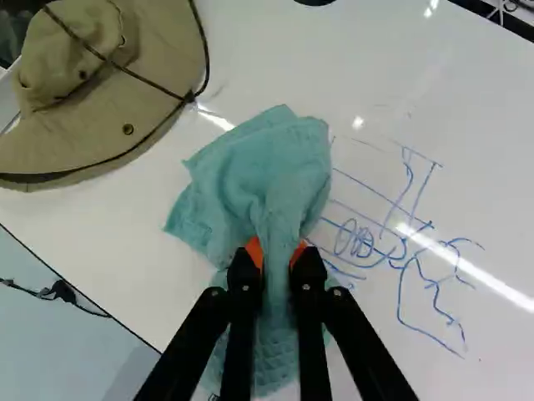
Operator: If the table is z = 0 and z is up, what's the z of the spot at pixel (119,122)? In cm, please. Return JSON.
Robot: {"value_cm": 1.7}
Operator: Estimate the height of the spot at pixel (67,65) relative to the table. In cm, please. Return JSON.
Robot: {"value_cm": 5.9}
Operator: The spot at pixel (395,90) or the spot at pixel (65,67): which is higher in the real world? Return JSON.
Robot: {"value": "spot at pixel (65,67)"}
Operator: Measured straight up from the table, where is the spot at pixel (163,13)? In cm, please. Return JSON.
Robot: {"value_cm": 3.0}
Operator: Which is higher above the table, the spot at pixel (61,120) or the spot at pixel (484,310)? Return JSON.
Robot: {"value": "spot at pixel (61,120)"}
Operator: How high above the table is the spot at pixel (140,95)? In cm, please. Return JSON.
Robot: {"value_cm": 1.7}
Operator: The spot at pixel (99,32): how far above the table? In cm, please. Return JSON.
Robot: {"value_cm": 5.7}
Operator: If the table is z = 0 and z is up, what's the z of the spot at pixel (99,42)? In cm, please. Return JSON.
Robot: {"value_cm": 5.4}
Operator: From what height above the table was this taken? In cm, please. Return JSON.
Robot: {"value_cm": 21.2}
